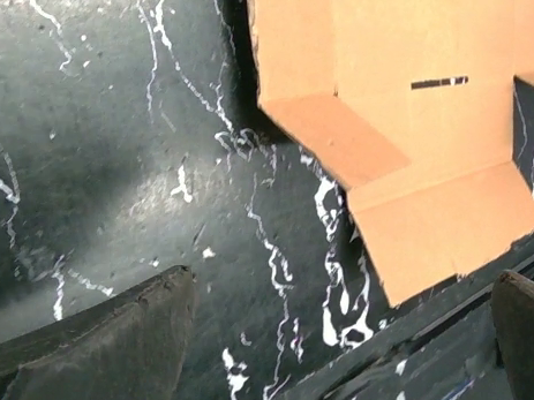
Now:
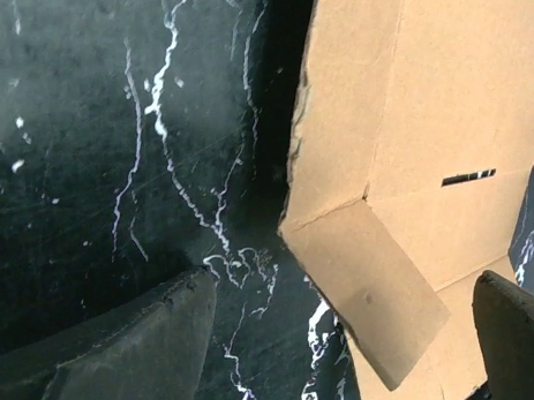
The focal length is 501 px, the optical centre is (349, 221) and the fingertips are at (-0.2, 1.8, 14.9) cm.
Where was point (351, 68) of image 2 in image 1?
out of view
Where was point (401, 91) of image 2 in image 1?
[345, 10]
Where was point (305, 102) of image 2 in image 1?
[253, 10]
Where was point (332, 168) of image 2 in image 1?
[295, 63]
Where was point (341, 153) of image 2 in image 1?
[300, 53]
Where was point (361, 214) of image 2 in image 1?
[331, 102]
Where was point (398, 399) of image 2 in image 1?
[411, 266]
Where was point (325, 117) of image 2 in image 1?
[275, 22]
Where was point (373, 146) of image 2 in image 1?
[331, 53]
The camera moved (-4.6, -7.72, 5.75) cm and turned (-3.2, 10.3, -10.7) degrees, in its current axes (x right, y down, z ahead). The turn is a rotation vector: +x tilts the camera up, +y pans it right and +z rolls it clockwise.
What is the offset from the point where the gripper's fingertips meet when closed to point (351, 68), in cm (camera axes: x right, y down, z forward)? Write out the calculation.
Match in image 1: out of view, so can't triangulate
Depth by eye ≈ 15.6 cm
Right of the camera = (x - centre x) · depth / focal length = (351 - 349) · 15.6 / 501 = 0.1 cm
Down from the camera = (y - centre y) · depth / focal length = (68 - 221) · 15.6 / 501 = -4.8 cm
Offset = (right, down, depth) - fingertips = (0.1, -4.8, 15.6) - (-0.2, 1.8, 14.9) = (0.3, -6.6, 0.7) cm
Is that point where the fingertips would close? no
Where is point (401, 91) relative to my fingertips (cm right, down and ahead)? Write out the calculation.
Match in image 1: (345, 10)
Lens distortion: small
With the camera's turn undone = (345, 10) rotated by (3.2, -10.3, 10.7) degrees = (297, -32)
Parallax in y = -32 - 91 = -123 px
Pixels from centre = -32 - 221 = -253 px
Depth = (focal length · move down - pixels from centre · move ahead) / parallax = (501 · (-7.72) - (-253) · 5.75) / (-123) = (-3867.72 - (-1454.75)) / (-123) = -2412.97 / (-123) = 19.6 cm
Right of the camera = (x - centre x) · depth / focal length = (401 - 349) · 19.6 / 501 = 2.0 cm
Down from the camera = (y - centre y) · depth / focal length = (91 - 221) · 19.6 / 501 = -5.1 cm
Offset = (right, down, depth) - fingertips = (2.0, -5.1, 19.6) - (-0.2, 1.8, 14.9) = (2.2, -6.9, 4.7) cm
Is that point where the fingertips would close? no
